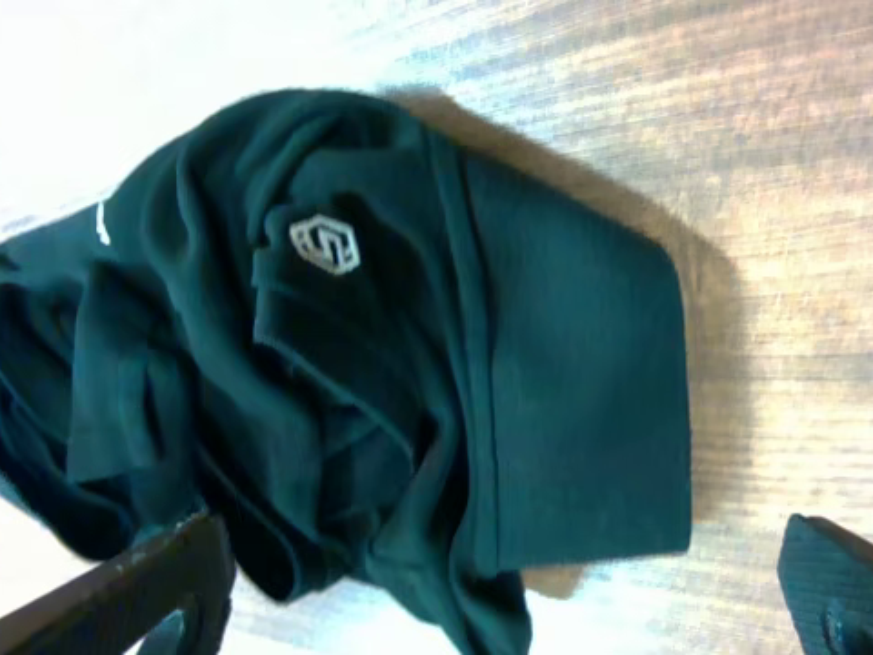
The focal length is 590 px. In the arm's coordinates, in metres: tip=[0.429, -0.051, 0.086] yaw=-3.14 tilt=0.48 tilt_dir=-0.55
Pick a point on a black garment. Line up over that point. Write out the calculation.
Black garment: pixel (337, 342)
Spot straight below the gripper: (627, 412)
Error right in the image ≈ -0.073 m
Error up in the image ≈ 0.017 m
Image right, in the arm's axes = (cos(yaw), sin(yaw)) = (cos(-3.14), sin(-3.14)) = (-1.000, -0.002)
Image up, in the arm's axes = (-sin(yaw), cos(yaw)) = (0.002, -1.000)
Move = error right · image right + error up · image up = -0.073 · (-1.000, -0.002) + 0.017 · (0.002, -1.000) = (0.073, -0.017) m
New position = tip + move = (0.429, -0.051) + (0.073, -0.017) = (0.502, -0.068) m
Distance to move = √(0.073² + (-0.017)²) = 0.075 m
Lined up before the move (within 0.02 m)? 0.075 ≥ 0.02, so no
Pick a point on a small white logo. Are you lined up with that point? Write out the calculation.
Small white logo: pixel (321, 235)
Spot straight below the gripper: (627, 412)
Error right in the image ≈ -0.083 m
Error up in the image ≈ 0.046 m
Image right, in the arm's axes = (cos(yaw), sin(yaw)) = (cos(-3.14), sin(-3.14)) = (-1.000, -0.002)
Image up, in the arm's axes = (-sin(yaw), cos(yaw)) = (0.002, -1.000)
Move = error right · image right + error up · image up = -0.083 · (-1.000, -0.002) + 0.046 · (0.002, -1.000) = (0.083, -0.046) m
New position = tip + move = (0.429, -0.051) + (0.083, -0.046) = (0.512, -0.097) m
Distance to move = √(0.083² + (-0.046)²) = 0.095 m
Lined up (within 0.02 m)? 0.095 ≥ 0.02, so no
